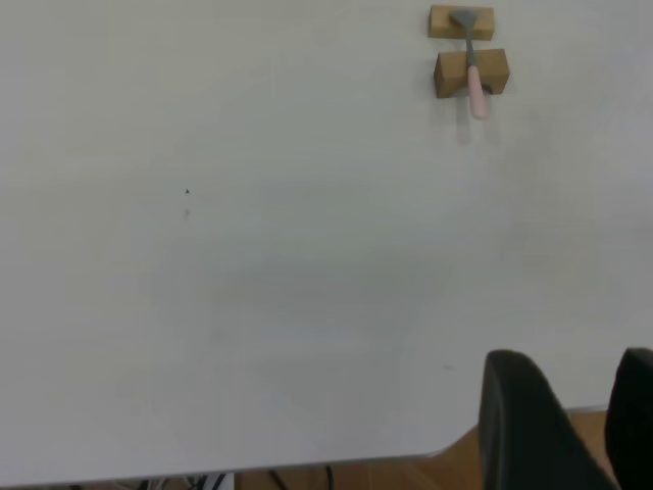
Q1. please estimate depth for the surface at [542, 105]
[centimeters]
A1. About 58.9 cm

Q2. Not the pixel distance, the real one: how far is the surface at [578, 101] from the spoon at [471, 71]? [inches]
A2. About 4.4 in

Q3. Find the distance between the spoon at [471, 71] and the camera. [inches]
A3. About 22.1 in

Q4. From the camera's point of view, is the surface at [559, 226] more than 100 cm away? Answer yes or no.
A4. No

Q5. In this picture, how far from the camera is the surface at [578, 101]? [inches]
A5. About 23.3 in

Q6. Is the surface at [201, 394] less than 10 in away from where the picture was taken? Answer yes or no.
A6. No

